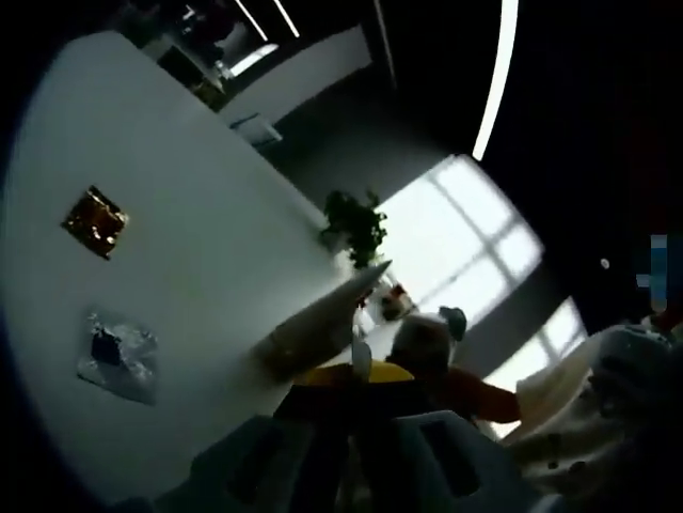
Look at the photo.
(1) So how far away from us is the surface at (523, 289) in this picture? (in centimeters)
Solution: Roughly 203.2 centimeters.
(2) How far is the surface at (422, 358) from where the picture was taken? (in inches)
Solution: Roughly 9.7 inches.
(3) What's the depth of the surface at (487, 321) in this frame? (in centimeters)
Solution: Roughly 210.2 centimeters.
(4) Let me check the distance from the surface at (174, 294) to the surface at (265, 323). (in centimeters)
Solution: Roughly 13.9 centimeters.
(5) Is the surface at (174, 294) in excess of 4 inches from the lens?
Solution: Yes.
